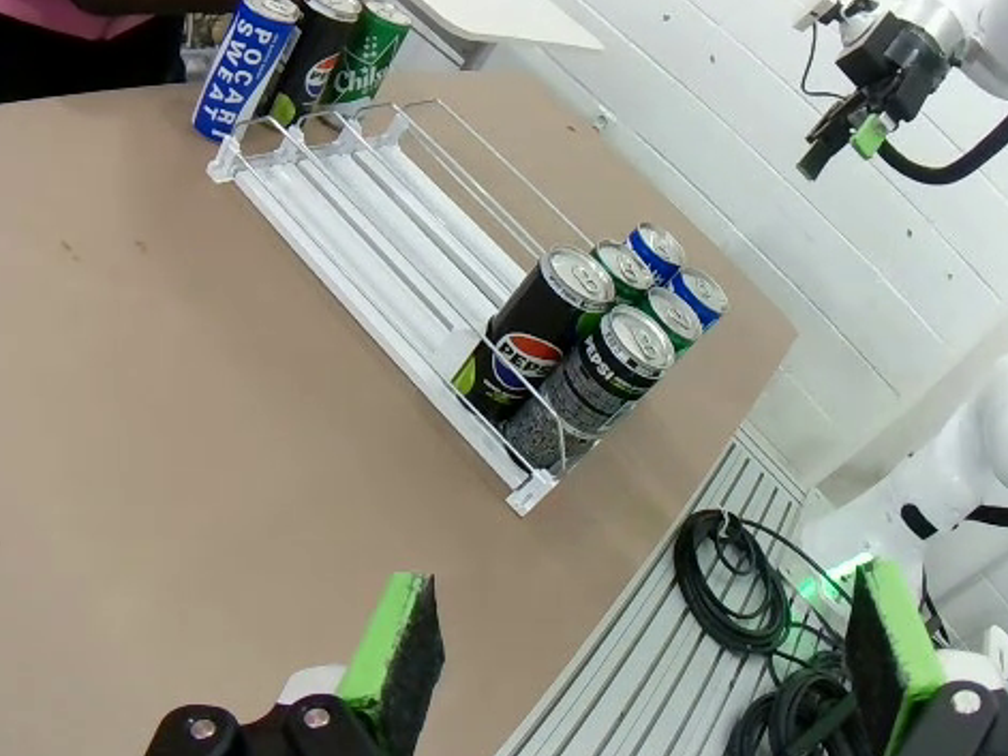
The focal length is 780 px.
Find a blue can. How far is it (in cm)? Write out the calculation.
Pixel: (709, 300)
Edge pixels: (681, 268), (719, 317)
Size in pixels = √((719 − 681)² + (317 − 268)²) = 62 px
Physical size ≈ 5.1 cm
Distance from the camera = focal length × physical size ÷ size in pixels = 780 × 5.1 ÷ 62 = 64.2 cm
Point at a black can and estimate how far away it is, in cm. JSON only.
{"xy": [328, 18], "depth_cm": 61.9}
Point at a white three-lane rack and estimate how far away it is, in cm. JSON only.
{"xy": [382, 204], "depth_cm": 69.7}
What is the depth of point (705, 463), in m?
0.725
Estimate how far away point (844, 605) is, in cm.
89.5
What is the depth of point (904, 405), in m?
1.887
